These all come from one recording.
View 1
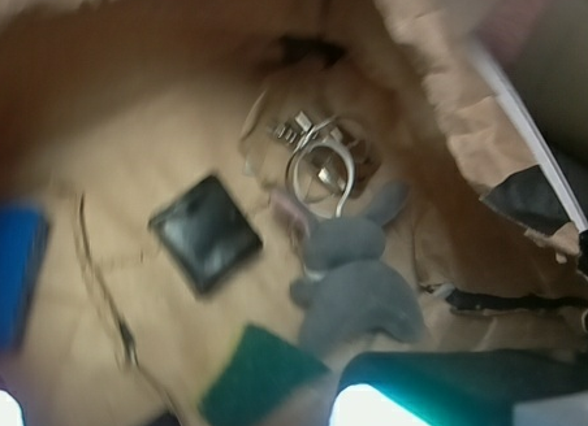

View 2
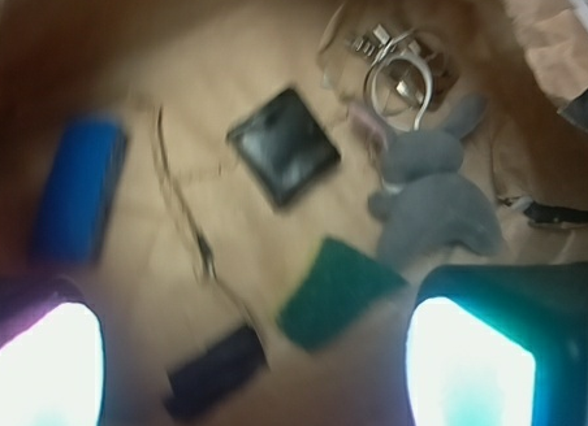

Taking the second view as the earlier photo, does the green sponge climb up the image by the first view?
No.
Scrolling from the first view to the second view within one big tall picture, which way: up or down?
Down.
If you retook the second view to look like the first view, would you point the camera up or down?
Up.
